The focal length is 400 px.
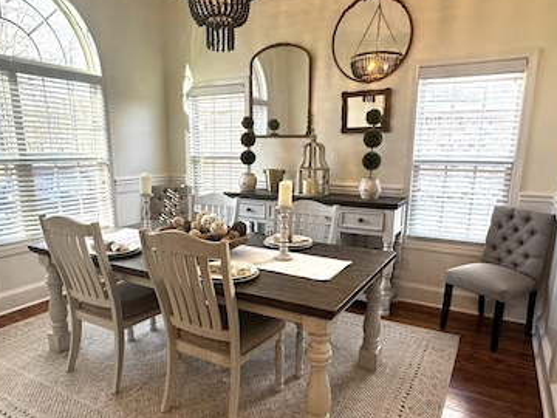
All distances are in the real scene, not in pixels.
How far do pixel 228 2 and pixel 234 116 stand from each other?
225cm

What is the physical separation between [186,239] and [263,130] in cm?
260

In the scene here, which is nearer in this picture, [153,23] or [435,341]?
[435,341]

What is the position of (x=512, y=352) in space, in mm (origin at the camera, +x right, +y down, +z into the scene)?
(1591, 983, 2645)

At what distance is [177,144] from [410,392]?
11.6ft

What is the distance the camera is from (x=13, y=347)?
259cm

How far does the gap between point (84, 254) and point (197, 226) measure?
57cm

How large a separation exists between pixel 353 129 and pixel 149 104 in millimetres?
2238

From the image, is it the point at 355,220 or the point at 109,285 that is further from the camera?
the point at 355,220

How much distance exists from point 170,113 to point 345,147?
6.91 ft

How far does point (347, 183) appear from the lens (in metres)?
3.68

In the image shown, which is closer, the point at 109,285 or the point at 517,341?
the point at 109,285

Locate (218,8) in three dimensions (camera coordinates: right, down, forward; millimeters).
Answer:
(-288, -948, 1977)

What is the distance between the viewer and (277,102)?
3919mm

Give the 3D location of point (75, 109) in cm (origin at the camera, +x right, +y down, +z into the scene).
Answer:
(-185, -89, 366)

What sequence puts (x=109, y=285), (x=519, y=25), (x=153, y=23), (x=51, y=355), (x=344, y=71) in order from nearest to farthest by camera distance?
1. (x=109, y=285)
2. (x=51, y=355)
3. (x=519, y=25)
4. (x=344, y=71)
5. (x=153, y=23)

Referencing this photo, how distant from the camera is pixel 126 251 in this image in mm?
2233

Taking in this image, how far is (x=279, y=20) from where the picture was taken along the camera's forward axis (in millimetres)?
3827

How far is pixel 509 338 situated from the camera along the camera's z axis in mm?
2840

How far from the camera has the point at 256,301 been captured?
1.67 metres

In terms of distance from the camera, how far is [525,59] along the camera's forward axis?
2960mm

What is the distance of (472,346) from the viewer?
8.91 ft

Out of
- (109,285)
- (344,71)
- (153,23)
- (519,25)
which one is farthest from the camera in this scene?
(153,23)
